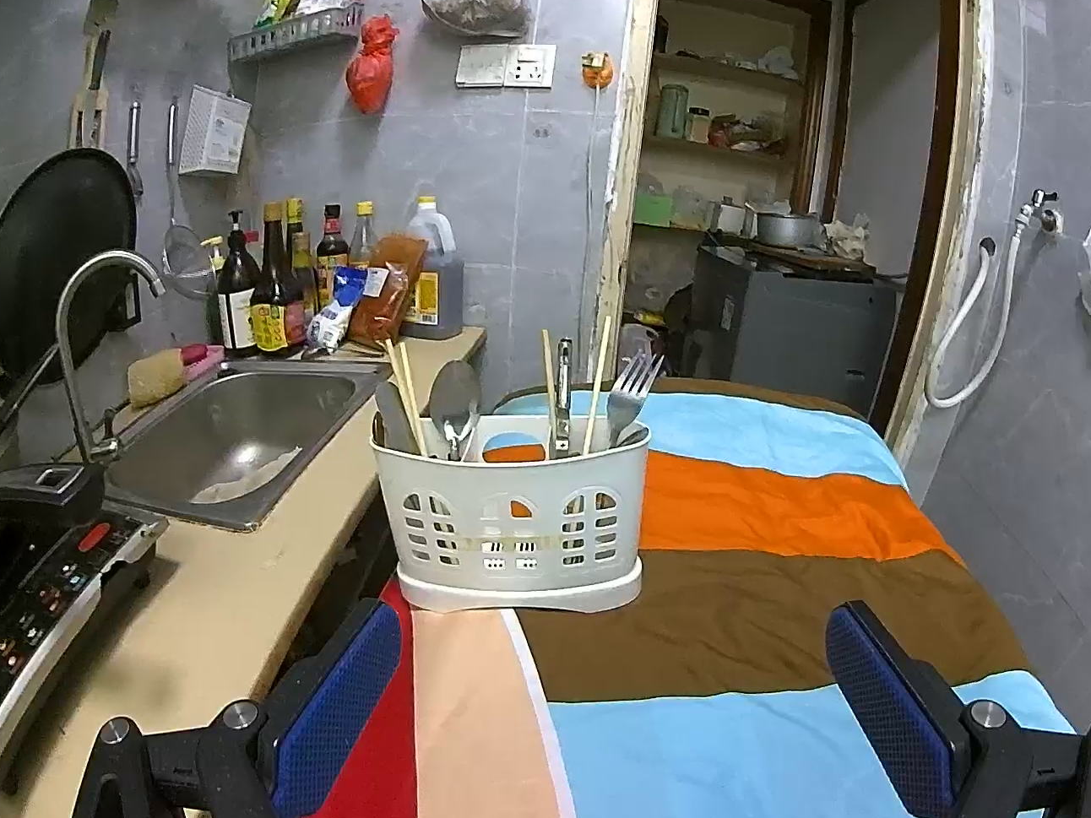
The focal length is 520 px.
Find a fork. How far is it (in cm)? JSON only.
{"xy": [629, 392], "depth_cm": 36.1}
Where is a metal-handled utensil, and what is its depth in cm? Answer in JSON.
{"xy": [563, 430], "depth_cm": 36.8}
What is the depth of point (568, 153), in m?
0.799
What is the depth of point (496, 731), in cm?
26.8
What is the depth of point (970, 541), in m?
0.944
